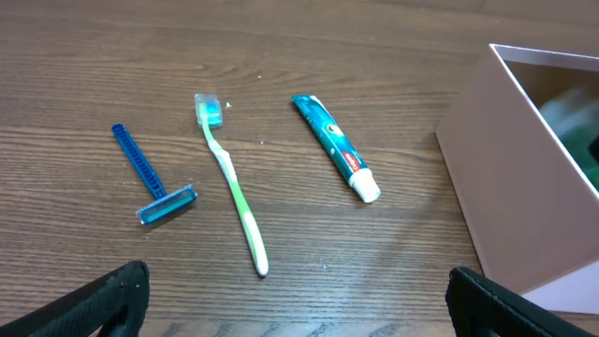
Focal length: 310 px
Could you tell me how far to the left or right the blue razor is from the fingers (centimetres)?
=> Left: 9.8 centimetres.
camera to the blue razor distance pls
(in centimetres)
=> 22.9 centimetres.
